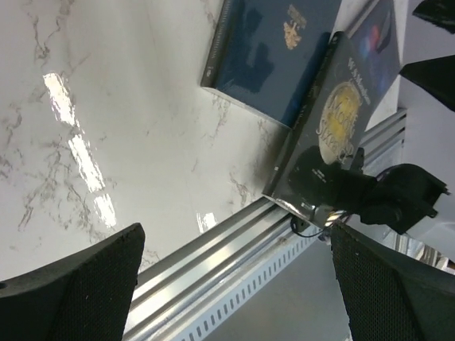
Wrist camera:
How far should I advance the hand so its fingertips are level with the black-and-gold book at (321,145)? Answer in centimetres. 21.0 centimetres
Could you tell me how far to the left or right the black-and-gold book at (321,145) is from the fingers? Answer in centimetres. right: 10.7 centimetres
How much more forward travel do the fingers need to be level with the navy book at (270,40)? Answer in centimetres. 23.0 centimetres
State whether the navy book at (270,40) appears left or right of the gripper. right
